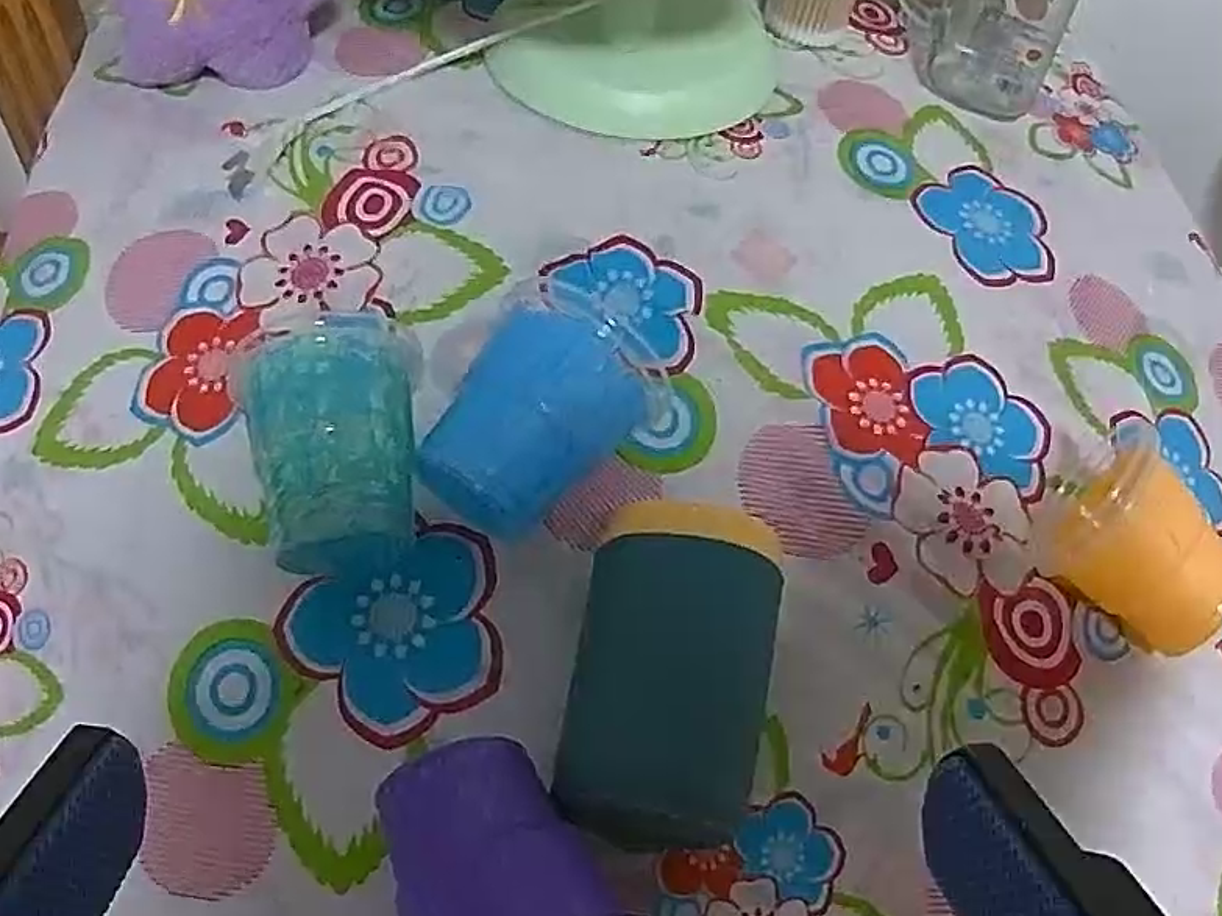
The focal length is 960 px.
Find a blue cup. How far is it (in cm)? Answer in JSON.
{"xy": [543, 417], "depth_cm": 33.8}
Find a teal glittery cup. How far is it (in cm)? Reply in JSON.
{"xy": [333, 445], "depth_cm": 32.9}
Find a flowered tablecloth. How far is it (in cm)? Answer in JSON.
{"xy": [1066, 344], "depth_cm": 43.4}
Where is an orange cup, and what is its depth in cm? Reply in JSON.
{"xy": [1144, 554], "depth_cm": 31.3}
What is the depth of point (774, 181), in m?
0.485
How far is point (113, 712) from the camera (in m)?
0.333
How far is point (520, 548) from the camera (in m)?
0.373
